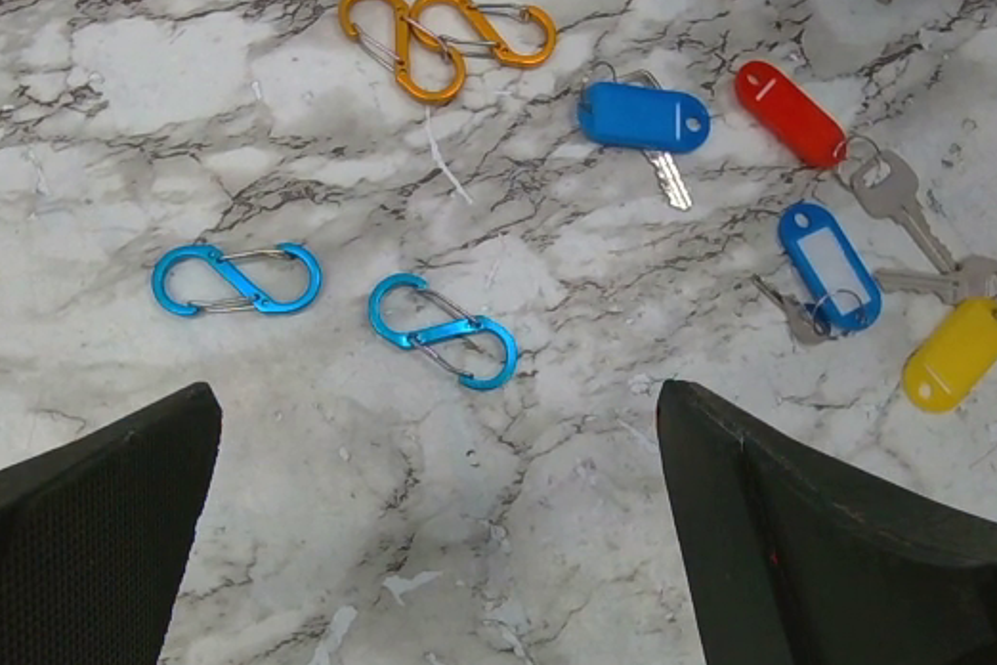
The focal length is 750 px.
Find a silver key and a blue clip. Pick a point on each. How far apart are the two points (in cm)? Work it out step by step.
Silver key: at (890, 199), depth ≈ 26.9 cm
Blue clip: at (465, 325), depth ≈ 24.1 cm
Offset in the image plane ≈ 16.0 cm
Depth offset = 26.9 - 24.1 = 2.8 cm
Straight-line distance = √(offset in the image plane² + depth offset²) = √(16.0² + 2.8²) = 16.2 cm
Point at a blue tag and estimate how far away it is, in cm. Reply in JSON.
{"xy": [617, 113], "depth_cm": 25.8}
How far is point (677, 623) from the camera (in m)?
0.238
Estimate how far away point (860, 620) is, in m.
0.074
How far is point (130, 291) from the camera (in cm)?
23.5
